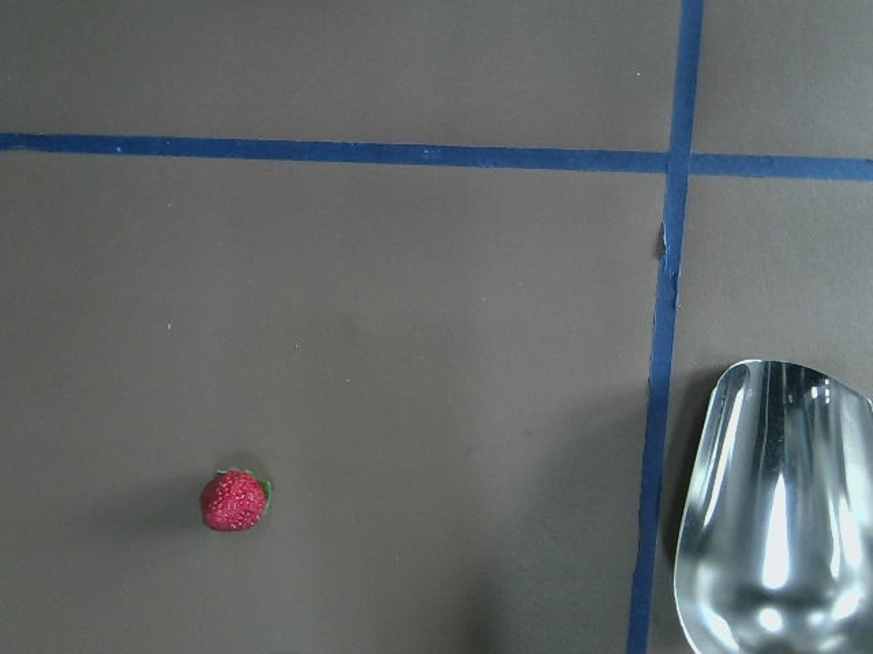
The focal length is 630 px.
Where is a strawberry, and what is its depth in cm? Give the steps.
Pixel: (238, 502)
Edges: (201, 497), (268, 504)
Span in pixels = √((268 − 201)² + (504 − 497)²) = 67 px
Real span ≈ 3.3 cm
Depth = focal length × real span / span in pixels = 630 × 3.3 / 67 = 31.0 cm
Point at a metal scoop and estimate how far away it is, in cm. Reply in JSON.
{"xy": [771, 518], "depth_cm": 29.3}
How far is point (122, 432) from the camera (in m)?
0.346
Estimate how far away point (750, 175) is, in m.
0.301
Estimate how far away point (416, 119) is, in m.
0.316
